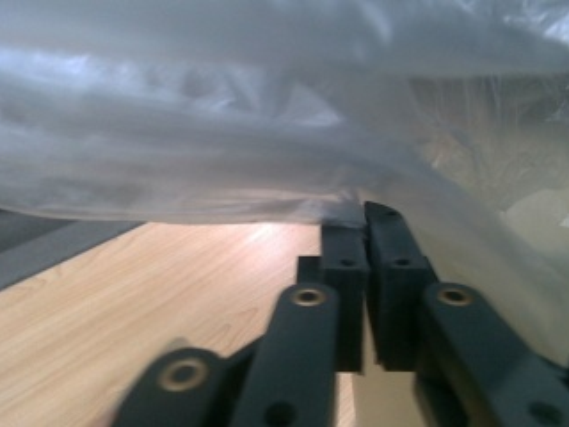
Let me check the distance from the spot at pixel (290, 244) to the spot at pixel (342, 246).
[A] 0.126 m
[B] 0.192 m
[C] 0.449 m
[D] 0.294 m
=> D
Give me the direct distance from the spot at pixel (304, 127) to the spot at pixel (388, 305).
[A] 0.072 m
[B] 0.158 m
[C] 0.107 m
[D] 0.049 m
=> D
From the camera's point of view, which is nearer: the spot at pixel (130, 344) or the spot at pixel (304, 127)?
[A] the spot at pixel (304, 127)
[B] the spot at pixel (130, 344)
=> A
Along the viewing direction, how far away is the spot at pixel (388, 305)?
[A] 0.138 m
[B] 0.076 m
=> B
